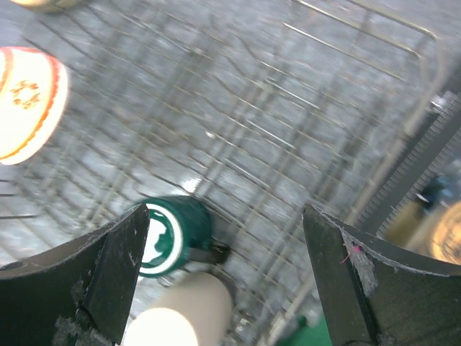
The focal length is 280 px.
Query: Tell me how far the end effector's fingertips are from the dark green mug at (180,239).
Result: approximately 0.142 meters
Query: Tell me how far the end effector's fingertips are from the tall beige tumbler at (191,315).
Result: approximately 0.131 meters
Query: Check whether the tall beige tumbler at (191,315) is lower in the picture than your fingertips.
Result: yes
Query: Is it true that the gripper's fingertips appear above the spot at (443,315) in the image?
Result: yes
